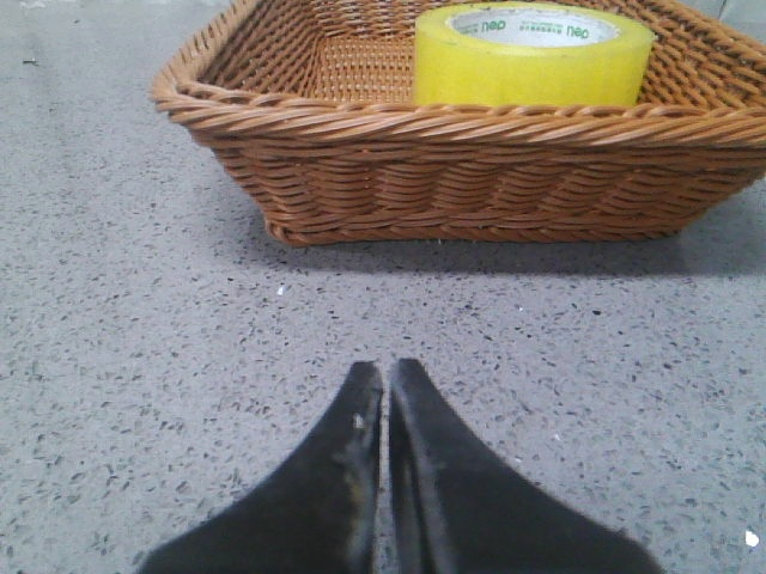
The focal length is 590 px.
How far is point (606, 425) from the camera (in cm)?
17.0
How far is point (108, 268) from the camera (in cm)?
22.8
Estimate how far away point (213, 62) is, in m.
0.240
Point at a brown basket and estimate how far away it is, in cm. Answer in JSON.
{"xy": [455, 181], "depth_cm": 20.6}
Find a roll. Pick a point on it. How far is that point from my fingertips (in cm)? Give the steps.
Where the fingertips would meet: pixel (381, 430), depth ≈ 11.6 cm
Roll: pixel (535, 57), depth ≈ 24.3 cm
Ahead = object depth - fingertip depth = 24.3 - 11.6 = 12.7 cm
Right of the fingertips ≈ 6.2 cm
Down from the fingertips ≈ -11.7 cm
Total distance = √(ahead² + right² + down²) = √(12.7² + 6.2² + (-11.7)²) = 18.3 cm
